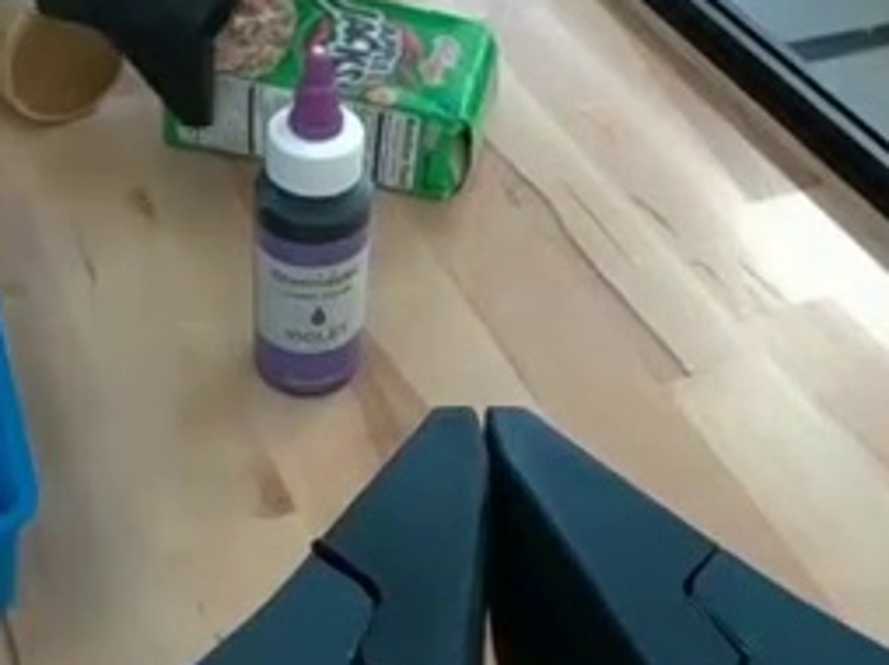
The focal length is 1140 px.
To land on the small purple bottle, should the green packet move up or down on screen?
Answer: down
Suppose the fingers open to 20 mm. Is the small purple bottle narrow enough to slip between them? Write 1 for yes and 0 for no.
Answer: 0
